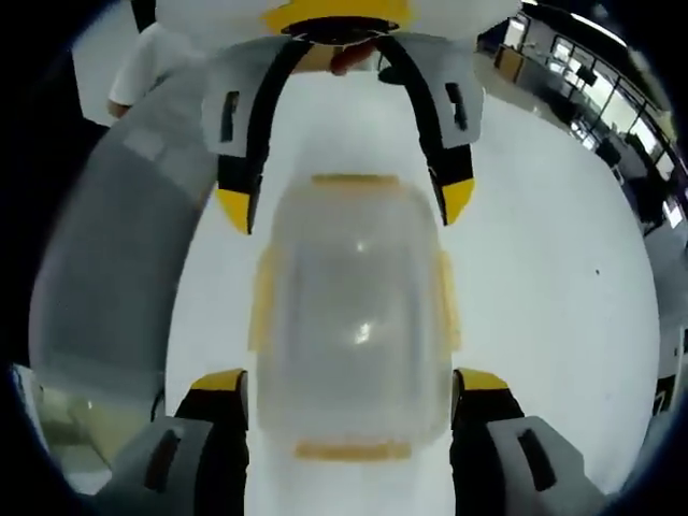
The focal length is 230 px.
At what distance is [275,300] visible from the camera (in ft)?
0.644

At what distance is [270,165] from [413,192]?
182 mm

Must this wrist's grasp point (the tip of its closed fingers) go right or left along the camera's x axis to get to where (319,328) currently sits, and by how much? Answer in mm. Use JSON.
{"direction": "left", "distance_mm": 35}

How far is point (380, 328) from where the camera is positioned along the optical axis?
18.3 cm

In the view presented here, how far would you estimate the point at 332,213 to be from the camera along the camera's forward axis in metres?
0.229

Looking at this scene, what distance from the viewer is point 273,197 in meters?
0.241

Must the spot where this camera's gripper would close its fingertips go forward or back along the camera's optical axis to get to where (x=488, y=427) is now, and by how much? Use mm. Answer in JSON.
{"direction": "back", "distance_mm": 81}

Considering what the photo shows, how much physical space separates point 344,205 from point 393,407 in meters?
0.199

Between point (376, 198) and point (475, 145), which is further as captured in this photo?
point (475, 145)

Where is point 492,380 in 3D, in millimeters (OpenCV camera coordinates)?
(62, 49, 73)

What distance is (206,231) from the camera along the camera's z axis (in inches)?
8.93

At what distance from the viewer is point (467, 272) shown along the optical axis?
0.202 metres

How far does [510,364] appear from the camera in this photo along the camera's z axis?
6.45 inches

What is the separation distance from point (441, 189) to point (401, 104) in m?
0.329

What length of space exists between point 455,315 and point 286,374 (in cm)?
15.5

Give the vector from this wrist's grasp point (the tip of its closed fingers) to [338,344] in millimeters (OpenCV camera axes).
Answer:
(-19, 10, 50)

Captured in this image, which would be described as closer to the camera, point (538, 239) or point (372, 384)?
point (372, 384)

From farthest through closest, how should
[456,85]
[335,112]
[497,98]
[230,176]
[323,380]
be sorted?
[497,98] → [335,112] → [323,380] → [230,176] → [456,85]

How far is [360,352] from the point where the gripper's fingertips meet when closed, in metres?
0.050

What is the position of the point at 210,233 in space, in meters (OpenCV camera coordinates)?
(-0.158, -0.035, 0.225)

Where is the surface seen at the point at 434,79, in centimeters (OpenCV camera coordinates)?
(3.4, -7.3, 6.2)

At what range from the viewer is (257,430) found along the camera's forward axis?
0.491 ft

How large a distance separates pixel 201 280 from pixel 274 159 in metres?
0.176

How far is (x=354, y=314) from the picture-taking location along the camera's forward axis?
0.618 feet

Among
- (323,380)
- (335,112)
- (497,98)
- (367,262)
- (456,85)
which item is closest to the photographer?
(456,85)

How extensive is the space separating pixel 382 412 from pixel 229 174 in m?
0.199

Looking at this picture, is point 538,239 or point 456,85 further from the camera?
point 538,239
